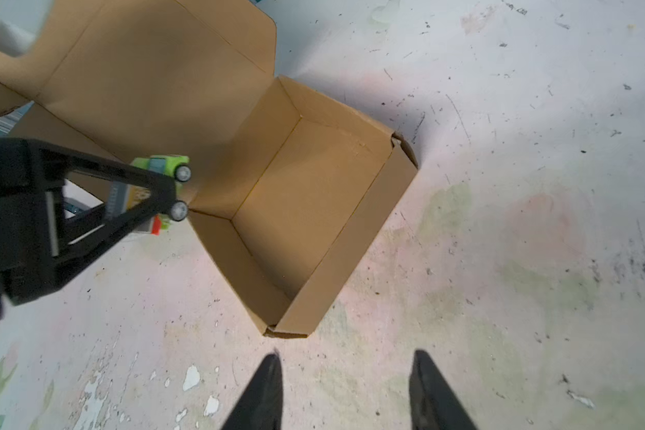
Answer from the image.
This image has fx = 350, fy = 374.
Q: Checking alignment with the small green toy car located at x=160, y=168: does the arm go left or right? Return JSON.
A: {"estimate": "left"}
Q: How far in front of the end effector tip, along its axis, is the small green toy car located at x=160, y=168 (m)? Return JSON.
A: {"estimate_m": 0.136}
